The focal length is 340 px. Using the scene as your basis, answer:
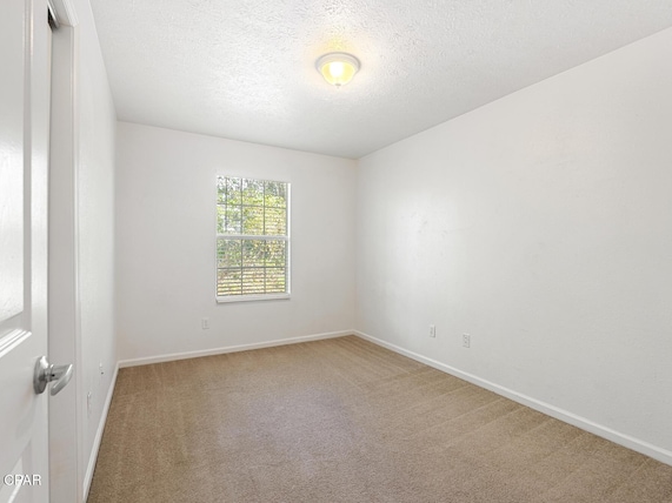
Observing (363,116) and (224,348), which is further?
(224,348)

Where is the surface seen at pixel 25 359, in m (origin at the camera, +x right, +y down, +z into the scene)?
(-0.60, 0.21, 0.65)

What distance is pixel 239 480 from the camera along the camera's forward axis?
183cm

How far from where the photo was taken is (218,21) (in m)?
2.01

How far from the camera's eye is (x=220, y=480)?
71.9 inches

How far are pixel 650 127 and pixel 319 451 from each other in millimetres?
2857

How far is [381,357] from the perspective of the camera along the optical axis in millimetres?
3893

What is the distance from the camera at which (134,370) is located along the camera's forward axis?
3.42 m

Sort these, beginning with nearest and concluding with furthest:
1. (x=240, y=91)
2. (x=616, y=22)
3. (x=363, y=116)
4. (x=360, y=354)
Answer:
(x=616, y=22), (x=240, y=91), (x=363, y=116), (x=360, y=354)

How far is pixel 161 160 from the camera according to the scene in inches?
146

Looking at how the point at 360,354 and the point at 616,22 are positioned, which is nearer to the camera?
the point at 616,22

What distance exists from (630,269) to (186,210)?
3.99 metres

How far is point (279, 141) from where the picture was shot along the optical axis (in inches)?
164

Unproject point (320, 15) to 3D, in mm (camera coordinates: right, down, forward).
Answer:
(-90, -1367, 1965)

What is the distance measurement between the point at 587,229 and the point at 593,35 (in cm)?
124

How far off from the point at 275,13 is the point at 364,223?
308 cm

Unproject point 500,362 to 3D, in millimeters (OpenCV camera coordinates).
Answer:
(1426, 964, 2955)

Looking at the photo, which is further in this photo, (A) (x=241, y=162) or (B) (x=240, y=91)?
(A) (x=241, y=162)

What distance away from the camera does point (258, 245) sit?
4.33 meters

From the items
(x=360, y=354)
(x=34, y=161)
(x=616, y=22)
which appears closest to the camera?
(x=34, y=161)

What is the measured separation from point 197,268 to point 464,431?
312cm

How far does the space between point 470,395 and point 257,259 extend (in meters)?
2.82

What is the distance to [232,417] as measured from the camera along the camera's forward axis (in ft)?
8.19
